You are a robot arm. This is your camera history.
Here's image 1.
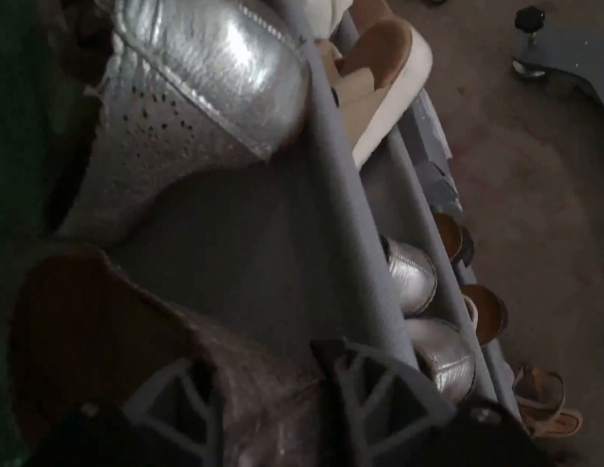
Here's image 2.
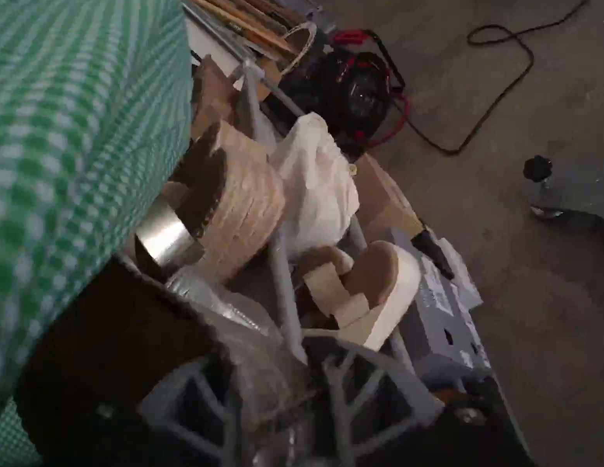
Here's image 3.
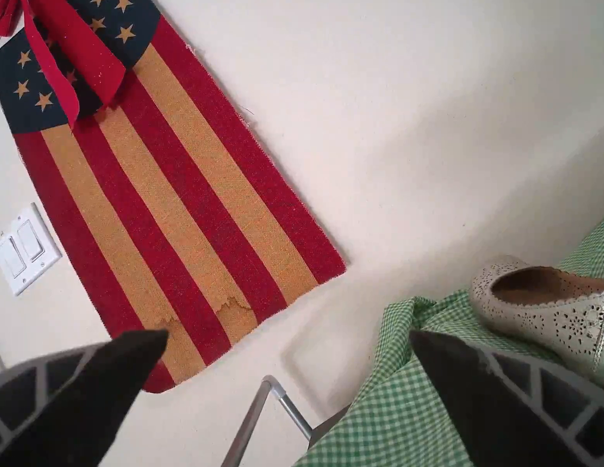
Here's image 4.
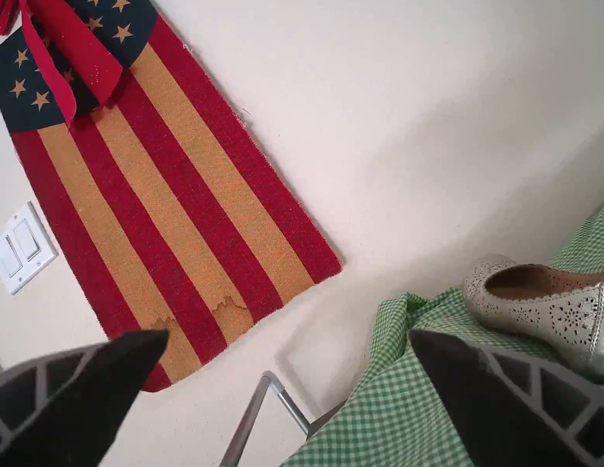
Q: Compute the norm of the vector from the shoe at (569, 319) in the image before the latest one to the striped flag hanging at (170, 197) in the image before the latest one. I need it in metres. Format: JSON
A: {"result_m": 0.499}
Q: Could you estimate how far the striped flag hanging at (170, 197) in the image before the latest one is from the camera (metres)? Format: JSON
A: {"result_m": 0.550}
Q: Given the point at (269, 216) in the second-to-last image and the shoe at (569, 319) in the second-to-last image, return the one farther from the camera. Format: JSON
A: {"result": "point at (269, 216) in the second-to-last image"}
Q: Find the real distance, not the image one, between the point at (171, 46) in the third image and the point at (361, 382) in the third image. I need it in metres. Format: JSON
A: {"result_m": 0.584}
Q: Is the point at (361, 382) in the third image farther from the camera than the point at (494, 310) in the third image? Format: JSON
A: {"result": true}
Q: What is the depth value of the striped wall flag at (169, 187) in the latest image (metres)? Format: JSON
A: {"result_m": 0.551}
